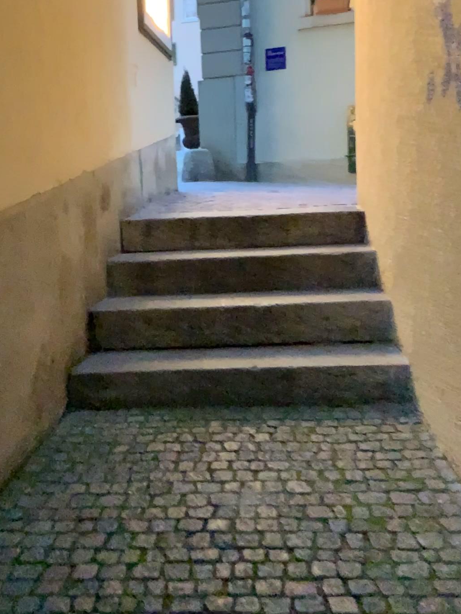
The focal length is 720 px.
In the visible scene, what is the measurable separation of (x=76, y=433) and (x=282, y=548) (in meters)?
1.02

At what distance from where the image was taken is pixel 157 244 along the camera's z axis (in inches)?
142

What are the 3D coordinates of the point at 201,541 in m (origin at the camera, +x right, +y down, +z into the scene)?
(-0.07, 0.59, 1.86)

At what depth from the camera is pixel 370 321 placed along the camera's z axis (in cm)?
302

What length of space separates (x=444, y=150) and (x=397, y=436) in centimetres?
96

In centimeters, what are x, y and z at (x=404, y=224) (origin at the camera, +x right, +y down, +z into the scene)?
(68, -32, 281)

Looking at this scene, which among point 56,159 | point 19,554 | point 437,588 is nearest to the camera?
point 437,588

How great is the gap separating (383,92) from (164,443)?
1697 millimetres

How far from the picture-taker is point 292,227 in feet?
12.0

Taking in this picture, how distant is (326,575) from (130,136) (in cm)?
272

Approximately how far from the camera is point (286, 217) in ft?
12.1

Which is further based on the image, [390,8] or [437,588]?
[390,8]

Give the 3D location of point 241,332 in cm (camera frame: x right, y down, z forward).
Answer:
(5, 11, 307)

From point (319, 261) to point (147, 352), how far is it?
3.16 feet

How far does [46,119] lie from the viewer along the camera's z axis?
2.47m

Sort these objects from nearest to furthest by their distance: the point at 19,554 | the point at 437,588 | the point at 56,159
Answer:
the point at 437,588 < the point at 19,554 < the point at 56,159

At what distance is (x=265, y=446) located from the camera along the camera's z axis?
242 centimetres

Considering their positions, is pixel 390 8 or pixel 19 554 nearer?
pixel 19 554

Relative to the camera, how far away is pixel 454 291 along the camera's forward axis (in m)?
2.11

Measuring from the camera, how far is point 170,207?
400 centimetres

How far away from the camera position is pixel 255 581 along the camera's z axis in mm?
1684

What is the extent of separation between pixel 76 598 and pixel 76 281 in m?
1.46
